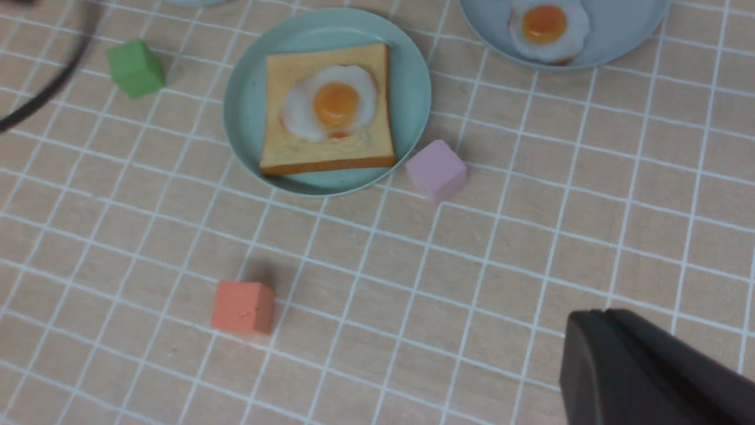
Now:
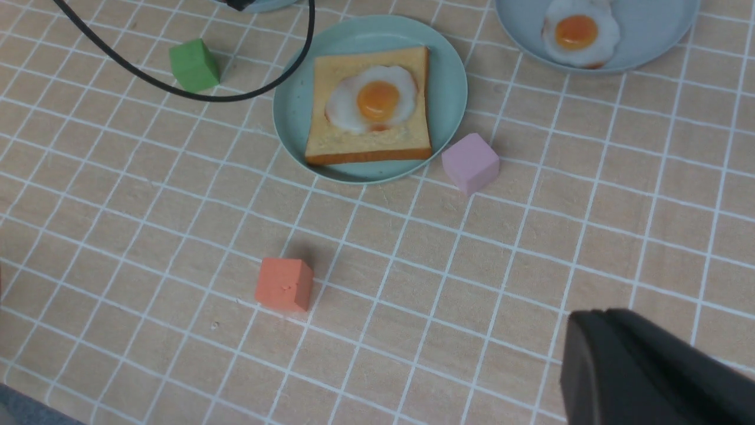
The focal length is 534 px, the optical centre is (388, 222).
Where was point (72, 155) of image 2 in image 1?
[9, 169]
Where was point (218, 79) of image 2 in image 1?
[163, 82]
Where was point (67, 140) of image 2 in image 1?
[3, 153]
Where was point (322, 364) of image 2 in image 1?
[287, 391]
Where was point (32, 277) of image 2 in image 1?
out of view
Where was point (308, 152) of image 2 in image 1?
[263, 163]
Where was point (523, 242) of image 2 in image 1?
[494, 255]
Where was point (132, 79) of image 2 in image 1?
[69, 83]
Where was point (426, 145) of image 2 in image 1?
[389, 152]
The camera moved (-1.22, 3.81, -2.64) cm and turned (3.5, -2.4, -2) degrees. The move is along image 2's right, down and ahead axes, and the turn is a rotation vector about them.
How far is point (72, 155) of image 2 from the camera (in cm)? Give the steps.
Same point in image 1: (9, 169)
Lens distortion: small
With the camera's turn undone = (9, 169) rotated by (-3.5, 2.4, 2) degrees = (45, 190)
Parallax in y = 190 - 155 = 35 px
Pixels from centre = 190 - 222 = -32 px
Depth = (focal length × move down - pixels from centre × move ahead) / parallax = (534 × 3.81 - (-32) × (-2.64)) / 35 = (2034.54 - 84.48) / 35 = 1950.06 / 35 = 55.7 cm
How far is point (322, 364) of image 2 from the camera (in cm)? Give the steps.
Same point in image 1: (287, 391)
Lens distortion: small
With the camera's turn undone = (287, 391) rotated by (-3.5, 2.4, 2) degrees = (302, 423)
Parallax in y = 423 - 364 = 59 px
Pixels from centre = 423 - 222 = 201 px
Depth = (focal length × move down - pixels from centre × move ahead) / parallax = (534 × 3.81 - 201 × (-2.64)) / 59 = (2034.54 - (-530.64)) / 59 = 2565.18 / 59 = 43.5 cm
